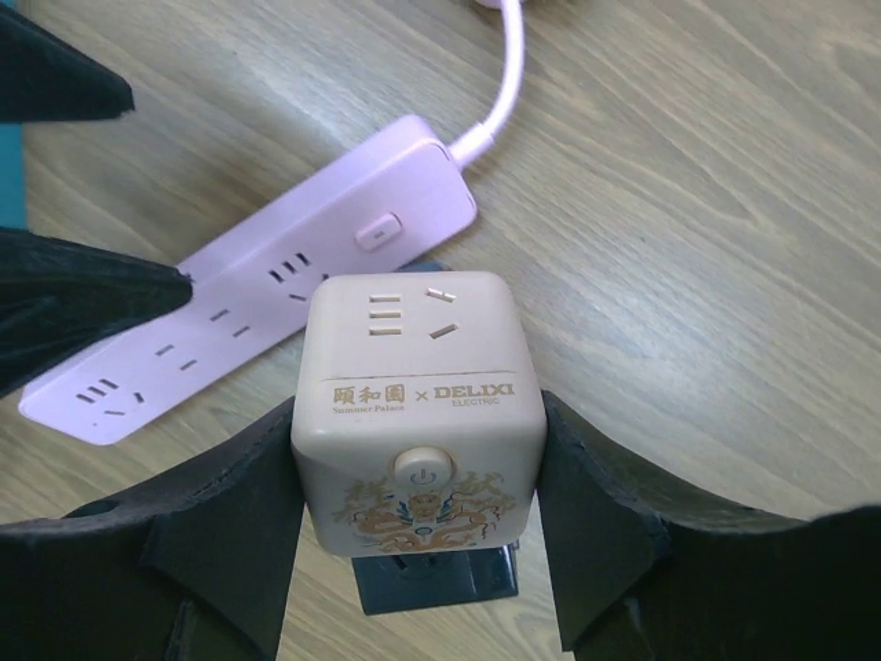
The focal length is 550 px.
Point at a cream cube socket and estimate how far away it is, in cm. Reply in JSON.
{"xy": [413, 400], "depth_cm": 11.8}
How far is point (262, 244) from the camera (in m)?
0.201
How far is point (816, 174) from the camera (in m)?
0.221
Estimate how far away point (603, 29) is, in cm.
22.3
